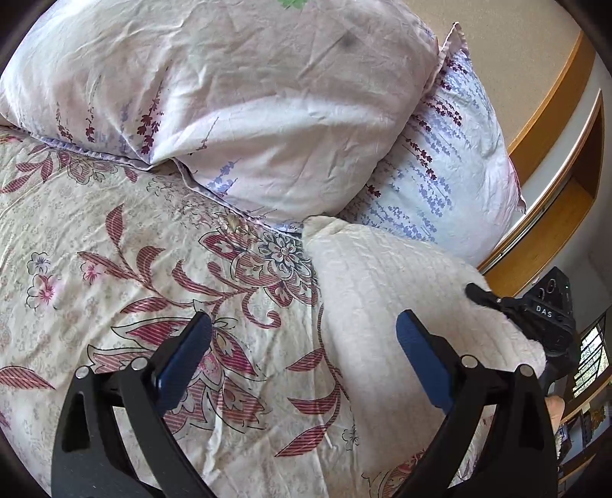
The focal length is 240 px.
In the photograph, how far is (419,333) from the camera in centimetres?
9.0

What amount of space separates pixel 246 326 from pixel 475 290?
214mm

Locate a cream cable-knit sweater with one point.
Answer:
[386,307]

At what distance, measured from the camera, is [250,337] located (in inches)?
5.98

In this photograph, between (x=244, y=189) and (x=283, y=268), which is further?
(x=283, y=268)

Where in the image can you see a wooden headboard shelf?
[555, 215]

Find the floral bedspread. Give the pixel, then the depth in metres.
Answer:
[115, 268], 0.116 metres

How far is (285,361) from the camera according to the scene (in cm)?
15.3

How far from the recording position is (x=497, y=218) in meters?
0.336

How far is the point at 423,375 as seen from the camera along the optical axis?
77 millimetres

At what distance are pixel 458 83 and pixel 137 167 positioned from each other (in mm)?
427

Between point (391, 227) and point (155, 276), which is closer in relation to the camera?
point (155, 276)

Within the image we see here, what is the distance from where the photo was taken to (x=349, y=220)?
0.314 meters

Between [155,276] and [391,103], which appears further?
[391,103]

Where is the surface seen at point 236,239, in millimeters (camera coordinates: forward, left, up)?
(212, 63, 10)

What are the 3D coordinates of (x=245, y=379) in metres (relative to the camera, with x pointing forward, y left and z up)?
(0.127, 0.037, -0.080)

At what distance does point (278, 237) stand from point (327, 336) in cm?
11.7

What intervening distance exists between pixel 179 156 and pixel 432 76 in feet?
1.059

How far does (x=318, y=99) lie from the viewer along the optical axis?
16.6cm

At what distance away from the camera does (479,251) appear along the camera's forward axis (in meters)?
0.371
